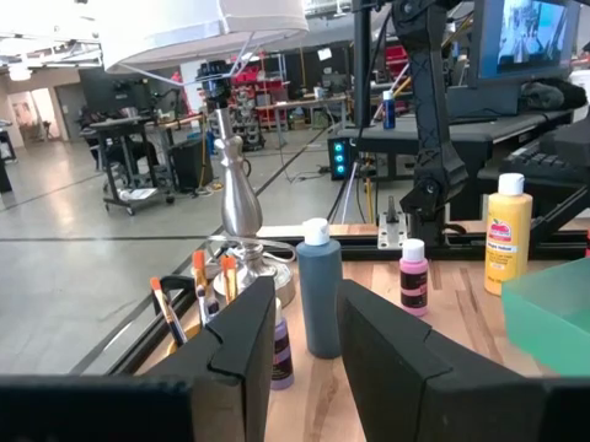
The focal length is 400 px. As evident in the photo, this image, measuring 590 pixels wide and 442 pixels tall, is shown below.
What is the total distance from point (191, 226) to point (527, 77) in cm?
294.8

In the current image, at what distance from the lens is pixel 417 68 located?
0.594 metres

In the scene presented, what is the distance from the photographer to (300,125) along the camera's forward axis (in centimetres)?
590.0

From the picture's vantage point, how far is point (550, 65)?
43.46 inches

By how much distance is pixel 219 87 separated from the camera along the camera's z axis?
508 millimetres

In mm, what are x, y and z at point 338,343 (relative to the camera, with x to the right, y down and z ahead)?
(50, 142, 464)

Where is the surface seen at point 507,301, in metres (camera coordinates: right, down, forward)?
(0.236, 0.090, 0.457)

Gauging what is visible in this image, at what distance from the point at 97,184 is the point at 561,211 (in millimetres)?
5659

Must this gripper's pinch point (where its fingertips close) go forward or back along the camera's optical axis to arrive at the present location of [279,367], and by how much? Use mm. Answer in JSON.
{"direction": "forward", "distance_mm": 311}

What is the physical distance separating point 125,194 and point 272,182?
1629mm

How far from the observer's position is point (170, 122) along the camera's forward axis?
4.397m

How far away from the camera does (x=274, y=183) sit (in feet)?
14.493

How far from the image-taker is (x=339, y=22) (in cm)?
516.7

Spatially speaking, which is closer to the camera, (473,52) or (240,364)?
(240,364)

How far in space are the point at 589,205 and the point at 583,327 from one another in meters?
0.207

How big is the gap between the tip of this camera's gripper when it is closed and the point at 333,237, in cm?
66.7

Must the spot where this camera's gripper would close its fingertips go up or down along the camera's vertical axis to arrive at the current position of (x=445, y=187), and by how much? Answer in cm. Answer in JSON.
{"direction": "up", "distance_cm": 7.1}

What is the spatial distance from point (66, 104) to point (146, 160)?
6.864ft

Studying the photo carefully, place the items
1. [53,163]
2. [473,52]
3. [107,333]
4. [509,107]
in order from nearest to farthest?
[473,52] → [509,107] → [107,333] → [53,163]

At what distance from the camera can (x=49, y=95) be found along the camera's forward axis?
5468 mm

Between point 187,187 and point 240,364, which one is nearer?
point 240,364

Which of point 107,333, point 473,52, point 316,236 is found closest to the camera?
point 316,236

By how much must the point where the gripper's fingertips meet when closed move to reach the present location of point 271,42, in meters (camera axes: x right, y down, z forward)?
(-0.033, -0.237, 0.373)

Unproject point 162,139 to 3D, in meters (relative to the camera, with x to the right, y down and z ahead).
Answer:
(-1.488, -0.917, 4.391)

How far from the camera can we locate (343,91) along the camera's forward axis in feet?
17.358

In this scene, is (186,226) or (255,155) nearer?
(186,226)

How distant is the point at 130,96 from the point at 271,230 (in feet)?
13.181
